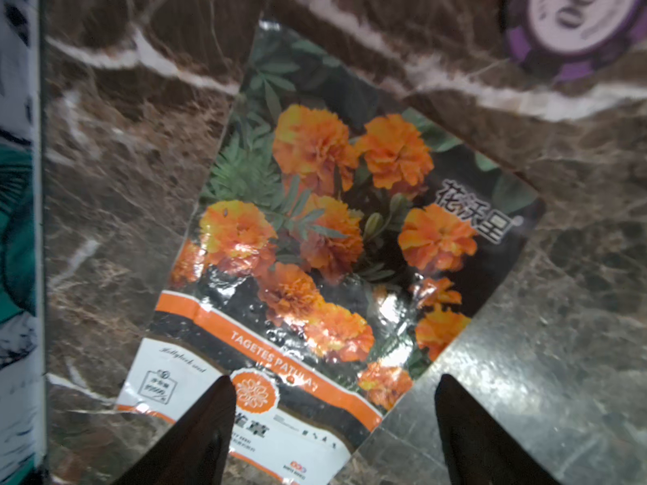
Seen from the camera, the spot at (393,374) lies at a depth of 115mm.
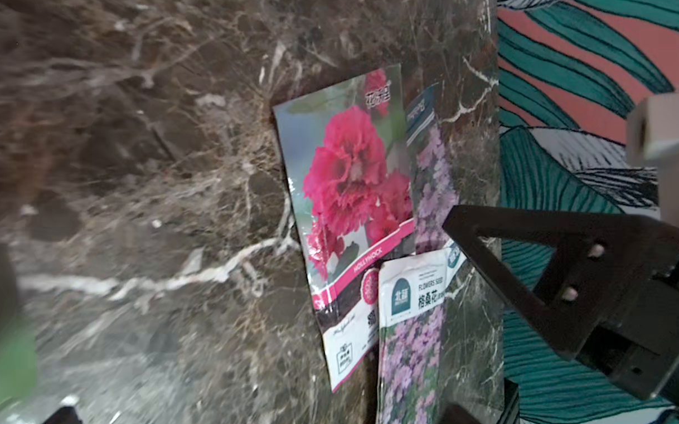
Seen from the camera, the spot at (91,371) lies at a depth of 118mm.
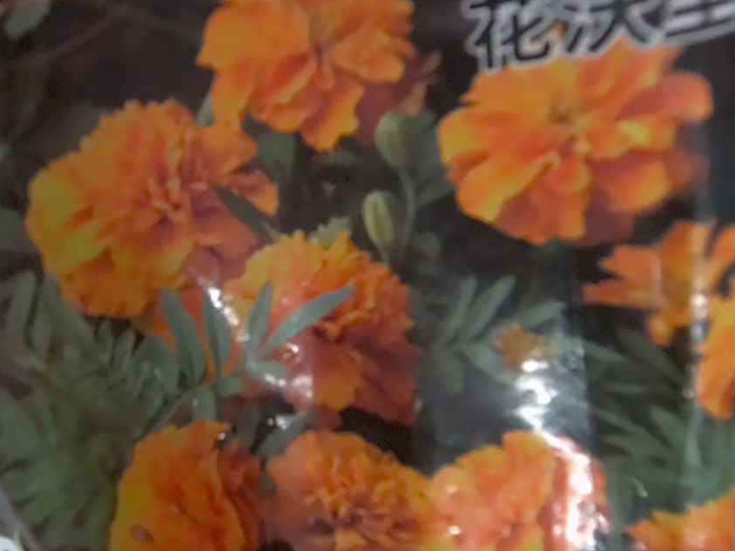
Seen from the camera, the spot at (638,393) lies at a depth of 90mm.
